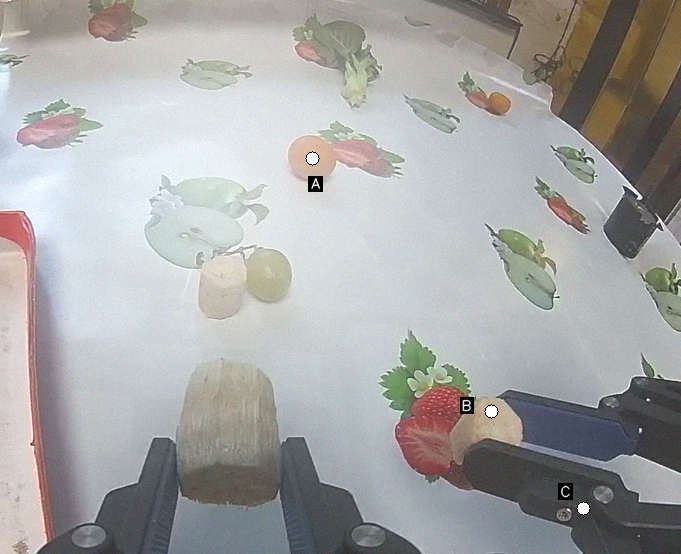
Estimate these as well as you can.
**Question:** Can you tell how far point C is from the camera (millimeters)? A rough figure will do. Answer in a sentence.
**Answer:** Looking through the camera, point C is about 106 mm away.

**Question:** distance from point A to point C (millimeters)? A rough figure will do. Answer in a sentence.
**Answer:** In the real scene, point A and point C are separated by 281 mm, point to point.

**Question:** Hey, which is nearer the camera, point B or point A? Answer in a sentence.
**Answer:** From the camera's viewpoint, the closer of point B and point A is point B.

